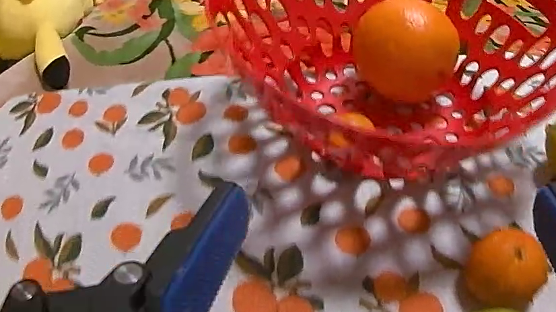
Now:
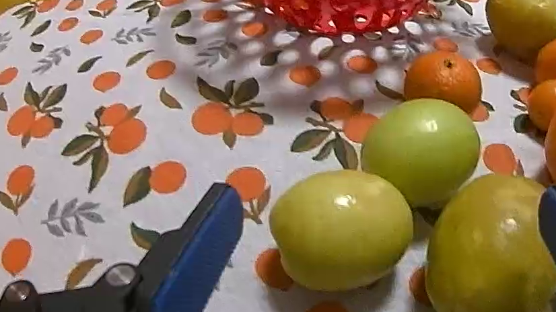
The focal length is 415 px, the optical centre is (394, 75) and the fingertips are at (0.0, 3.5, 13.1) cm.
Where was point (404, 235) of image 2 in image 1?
out of view
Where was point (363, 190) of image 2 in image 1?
out of view
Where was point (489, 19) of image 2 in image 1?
[549, 153]
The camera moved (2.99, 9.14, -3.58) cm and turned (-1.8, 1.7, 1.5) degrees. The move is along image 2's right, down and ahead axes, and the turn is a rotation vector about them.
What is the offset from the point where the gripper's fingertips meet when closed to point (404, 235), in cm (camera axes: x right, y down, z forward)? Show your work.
Match in image 1: out of view, so can't triangulate
Estimated depth ≈ 15.2 cm
Right of the camera ≈ 0.4 cm
Down from the camera ≈ 6.2 cm
Offset = (right, down, depth) − fingertips = (0.4, 6.2, 15.2) − (0.0, 3.5, 13.1) = (0.4, 2.7, 2.1) cm
Between the fingers? no
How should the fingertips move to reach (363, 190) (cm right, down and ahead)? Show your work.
Match in image 1: out of view, so can't triangulate
Estimated depth ≈ 15.2 cm
Right of the camera = (x − centre x) × depth ÷ focal length = (363 − 394) × 15.2 ÷ 415 = -1.1 cm
Down from the camera = (y − centre y) × depth ÷ focal length = (190 − 75) × 15.2 ÷ 415 = 4.2 cm
Offset = (right, down, depth) − fingertips = (-1.1, 4.2, 15.2) − (0.0, 3.5, 13.1) = (-1.1, 0.7, 2.1) cm
Between the fingers? no
